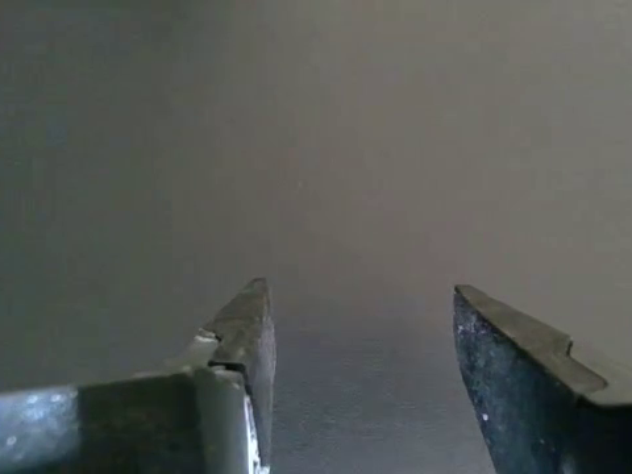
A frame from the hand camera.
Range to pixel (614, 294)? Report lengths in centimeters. Roughly 15.3 centimeters
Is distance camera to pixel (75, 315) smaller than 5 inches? No
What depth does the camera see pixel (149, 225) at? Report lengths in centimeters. Roughly 17.3 centimeters
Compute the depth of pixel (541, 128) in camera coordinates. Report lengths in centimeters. Roughly 17.2 centimeters
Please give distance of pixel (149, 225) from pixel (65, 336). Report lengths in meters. Roughly 0.051 meters
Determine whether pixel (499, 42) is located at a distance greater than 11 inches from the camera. No
